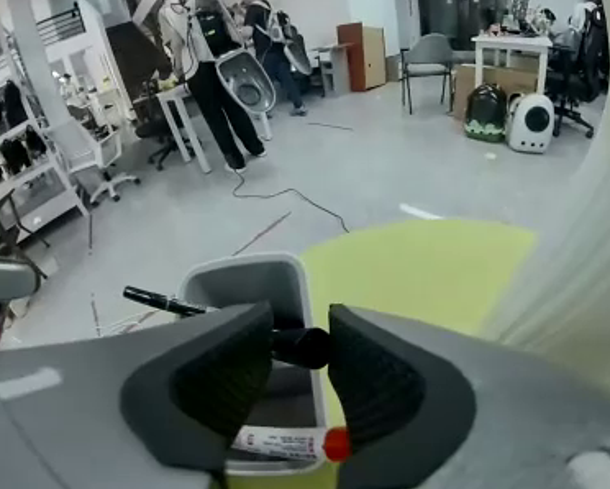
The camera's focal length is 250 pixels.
Tell me how far into the scene the spot at pixel (x=120, y=240) sits, measured from the camera. Report lengths in m. Round it. 1.5 m
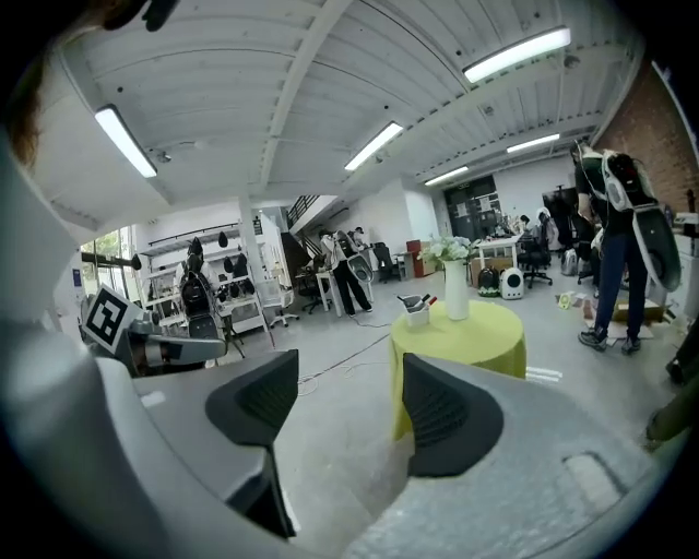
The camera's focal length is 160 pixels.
Tell me how far into the scene the pen at (x=426, y=298) sits, measured from the camera. Report lengths in m. Round it. 0.6 m
